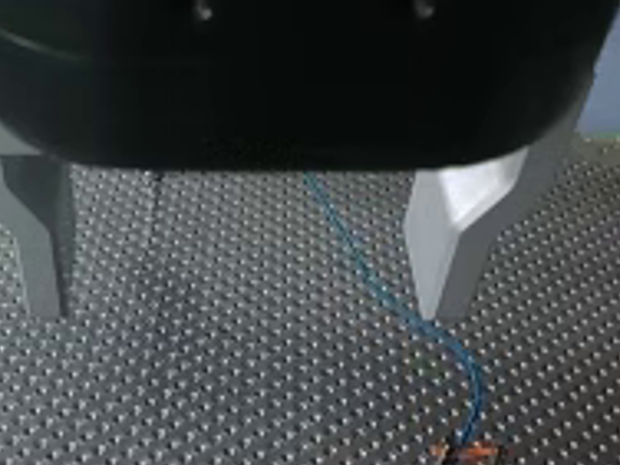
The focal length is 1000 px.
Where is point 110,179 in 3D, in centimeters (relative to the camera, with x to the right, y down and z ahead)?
(-19.1, -5.1, 94.8)

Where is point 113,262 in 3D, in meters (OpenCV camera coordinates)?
(-0.167, 0.025, 0.842)

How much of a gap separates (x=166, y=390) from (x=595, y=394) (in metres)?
0.321

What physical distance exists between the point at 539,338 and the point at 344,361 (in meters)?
0.164

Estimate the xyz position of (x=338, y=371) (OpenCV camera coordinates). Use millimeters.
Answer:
(21, 105, 770)

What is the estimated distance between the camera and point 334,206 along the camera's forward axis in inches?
37.60

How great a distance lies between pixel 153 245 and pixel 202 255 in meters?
0.045

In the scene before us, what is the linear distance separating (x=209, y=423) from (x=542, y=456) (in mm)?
233

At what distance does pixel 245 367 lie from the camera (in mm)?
758

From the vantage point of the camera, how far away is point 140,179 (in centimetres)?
95.4

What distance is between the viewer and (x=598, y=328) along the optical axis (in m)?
0.854

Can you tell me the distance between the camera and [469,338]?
0.822 m

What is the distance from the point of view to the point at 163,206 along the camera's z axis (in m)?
0.920

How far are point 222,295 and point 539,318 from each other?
0.850ft

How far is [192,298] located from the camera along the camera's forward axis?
818 mm

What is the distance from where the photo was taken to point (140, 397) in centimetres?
71.8

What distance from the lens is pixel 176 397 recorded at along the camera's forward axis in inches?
28.49
